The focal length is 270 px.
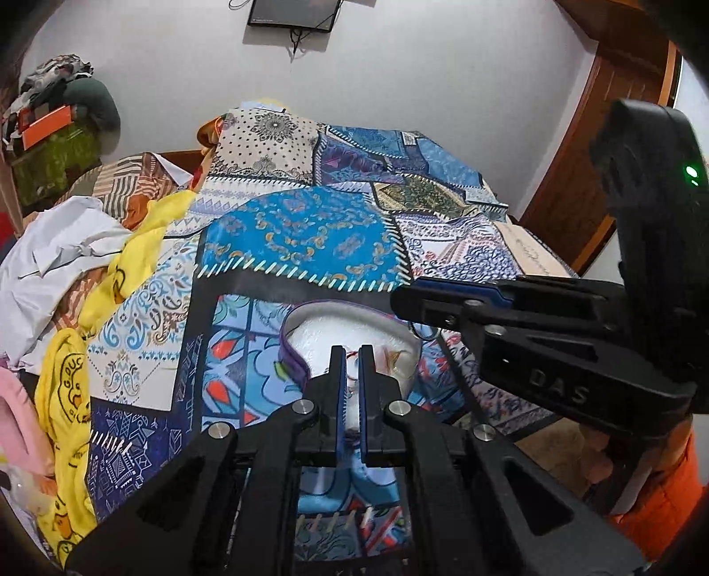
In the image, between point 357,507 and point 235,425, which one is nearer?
point 357,507

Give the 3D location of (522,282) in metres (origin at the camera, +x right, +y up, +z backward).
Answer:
(0.096, 0.002, -0.135)

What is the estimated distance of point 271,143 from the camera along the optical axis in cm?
49.2

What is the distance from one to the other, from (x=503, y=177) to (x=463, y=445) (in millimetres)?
2261

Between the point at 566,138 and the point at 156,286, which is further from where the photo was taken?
the point at 566,138

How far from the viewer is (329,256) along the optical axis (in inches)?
11.20

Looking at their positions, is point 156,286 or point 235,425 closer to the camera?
point 235,425

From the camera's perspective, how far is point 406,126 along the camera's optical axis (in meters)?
1.39

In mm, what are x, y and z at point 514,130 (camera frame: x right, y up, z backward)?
(1143, 1117, -1479)

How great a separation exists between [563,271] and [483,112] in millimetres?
1546

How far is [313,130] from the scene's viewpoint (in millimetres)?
582

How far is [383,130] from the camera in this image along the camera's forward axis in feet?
2.64

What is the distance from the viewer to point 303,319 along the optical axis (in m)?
0.20

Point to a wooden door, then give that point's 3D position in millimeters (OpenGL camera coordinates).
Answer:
(573, 164), at (1659, 925, -1412)

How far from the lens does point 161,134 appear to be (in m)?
1.01

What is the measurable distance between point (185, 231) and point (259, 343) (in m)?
0.24

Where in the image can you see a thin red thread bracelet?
(351, 353)

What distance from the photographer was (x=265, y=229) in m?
0.26

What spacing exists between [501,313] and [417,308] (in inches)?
1.87
